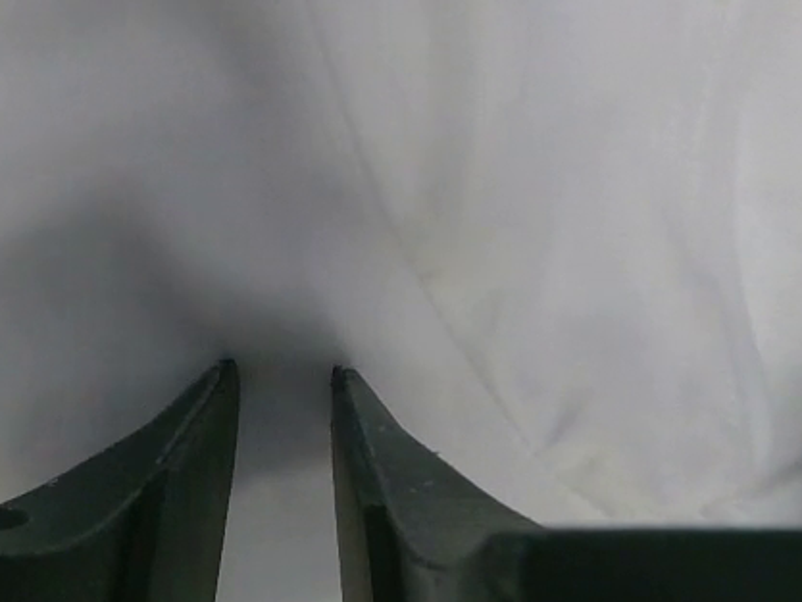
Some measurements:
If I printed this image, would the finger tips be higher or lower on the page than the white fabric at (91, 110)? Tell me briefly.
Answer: In the image, the finger tips appear lower than the white fabric at (91, 110).
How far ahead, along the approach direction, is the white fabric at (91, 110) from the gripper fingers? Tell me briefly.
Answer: 30 mm from the fingertips.
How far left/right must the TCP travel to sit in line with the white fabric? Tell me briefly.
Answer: Close to 34 mm left.
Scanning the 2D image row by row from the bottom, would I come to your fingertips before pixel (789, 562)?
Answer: No.
